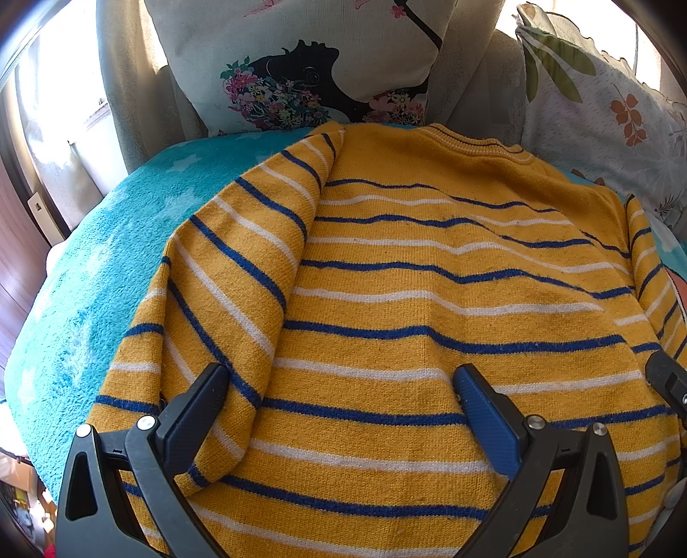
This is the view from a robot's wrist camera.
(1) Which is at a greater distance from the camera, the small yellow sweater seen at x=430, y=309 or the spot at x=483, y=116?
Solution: The spot at x=483, y=116.
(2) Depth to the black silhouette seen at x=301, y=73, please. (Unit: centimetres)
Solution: 21.3 centimetres.
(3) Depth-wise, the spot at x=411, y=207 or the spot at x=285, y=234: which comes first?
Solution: The spot at x=285, y=234.
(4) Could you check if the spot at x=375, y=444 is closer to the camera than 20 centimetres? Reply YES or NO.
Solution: YES.
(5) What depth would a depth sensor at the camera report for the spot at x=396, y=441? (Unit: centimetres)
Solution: 9.0 centimetres.
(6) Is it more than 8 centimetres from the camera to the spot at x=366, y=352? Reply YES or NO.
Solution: YES.
